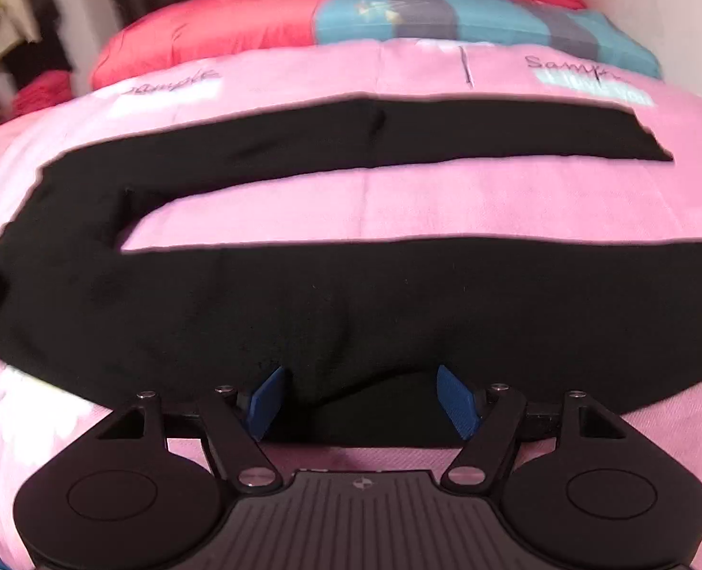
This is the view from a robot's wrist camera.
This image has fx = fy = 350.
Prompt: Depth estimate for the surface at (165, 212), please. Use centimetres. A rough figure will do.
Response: It's roughly 25 cm from the lens.

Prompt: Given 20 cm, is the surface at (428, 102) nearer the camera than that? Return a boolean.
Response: False

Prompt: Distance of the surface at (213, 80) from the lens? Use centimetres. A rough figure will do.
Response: Estimated at 39 cm.

